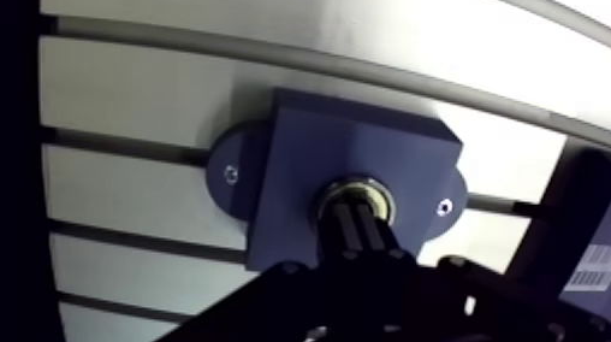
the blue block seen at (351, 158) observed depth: 173 mm.
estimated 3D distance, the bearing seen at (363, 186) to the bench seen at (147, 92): 94 mm.
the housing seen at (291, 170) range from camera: 173 mm.
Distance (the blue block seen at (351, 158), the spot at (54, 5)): 133 mm.
